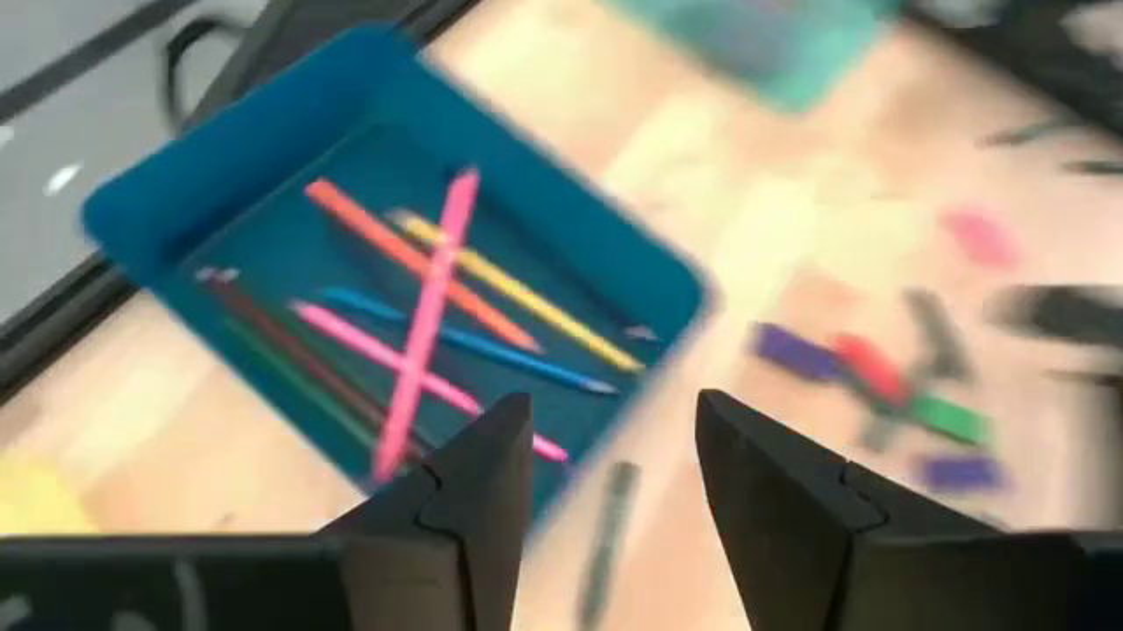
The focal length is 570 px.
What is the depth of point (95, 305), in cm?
29.1
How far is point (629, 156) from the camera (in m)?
0.394
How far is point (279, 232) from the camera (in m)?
0.330
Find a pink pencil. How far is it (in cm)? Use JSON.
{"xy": [313, 314], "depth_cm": 31.4}
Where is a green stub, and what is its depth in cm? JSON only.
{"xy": [944, 418], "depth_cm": 35.2}
